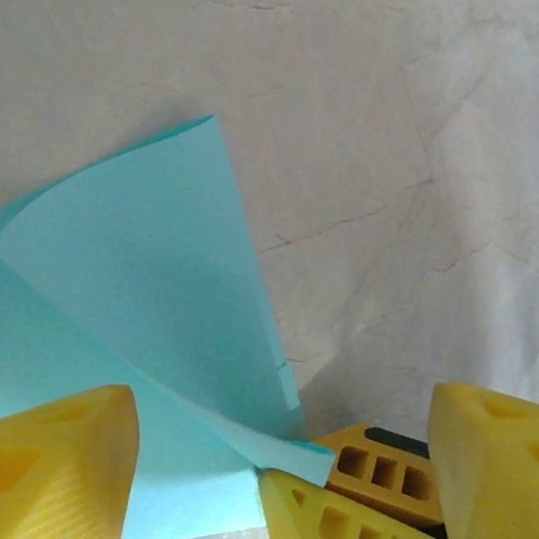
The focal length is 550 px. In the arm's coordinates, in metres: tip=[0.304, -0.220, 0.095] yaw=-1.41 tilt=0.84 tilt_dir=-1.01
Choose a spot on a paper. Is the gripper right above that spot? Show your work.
Paper: pixel (116, 275)
Spot straight below the gripper: (75, 309)
Offset right in the picture ≈ 0.012 m
Offset up in the picture ≈ 0.007 m
Picture right, in the arm's axes = (cos(yaw), sin(yaw)) = (cos(-1.41), sin(-1.41)) = (0.160, -0.987)
Picture up, in the arm's axes = (-sin(yaw), cos(yaw)) = (0.987, 0.160)
Move = offset right × picture right + offset up × picture up = 0.012 × (0.160, -0.987) + 0.007 × (0.987, 0.160) = (0.009, -0.011) m
Goal = tip + move = (0.304, -0.220) + (0.009, -0.011) = (0.313, -0.231) m
Distance to move = √(0.009² + (-0.011)²) = 0.014 m
Lined up (within 0.02 m)? 0.014 < 0.02, so yes
